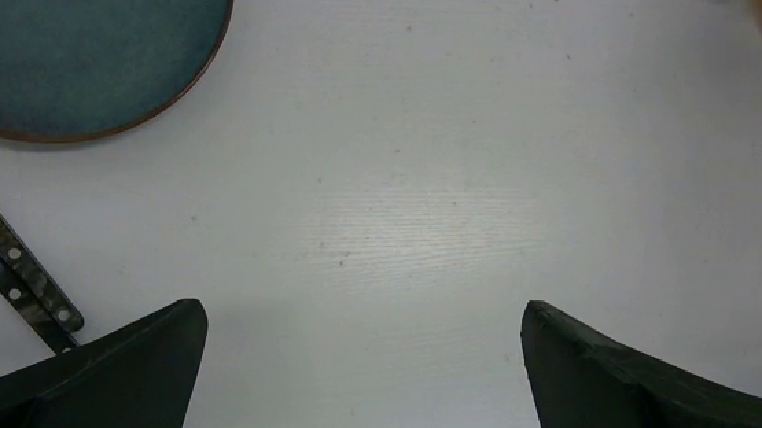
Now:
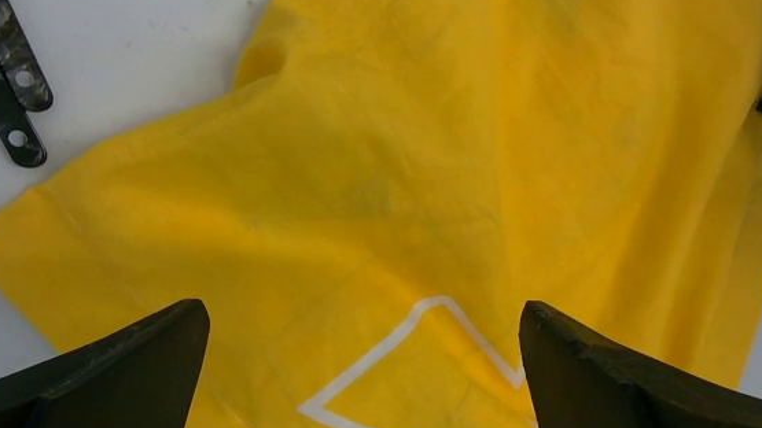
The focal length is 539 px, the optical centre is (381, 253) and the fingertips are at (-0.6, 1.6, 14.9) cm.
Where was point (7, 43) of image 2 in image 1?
[49, 296]
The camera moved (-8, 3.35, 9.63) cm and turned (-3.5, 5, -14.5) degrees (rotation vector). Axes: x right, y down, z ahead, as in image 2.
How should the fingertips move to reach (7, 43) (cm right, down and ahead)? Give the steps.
In image 1: (49, 296)
Lens distortion: small
With the camera's turn undone = (49, 296) rotated by (3.5, -5, 14.5) degrees = (-16, 169)
Parallax in y = 169 - 43 = 126 px
Pixels from centre = 169 - 253 = -84 px
Depth = (focal length · move down - pixels from centre · move ahead) / parallax = (539 · 3.35 - (-84) · 9.63) / 126 = (1805.65 - (-808.92)) / 126 = 2614.57 / 126 = 20.8 cm
Right of the camera ≈ -14.7 cm
Down from the camera ≈ -8.2 cm
From the fingertips = (right, down, depth) - fingertips = (-14.7, -8.2, 20.8) - (-0.6, 1.6, 14.9) = (-14.1, -9.8, 5.9) cm
Between the fingers? no
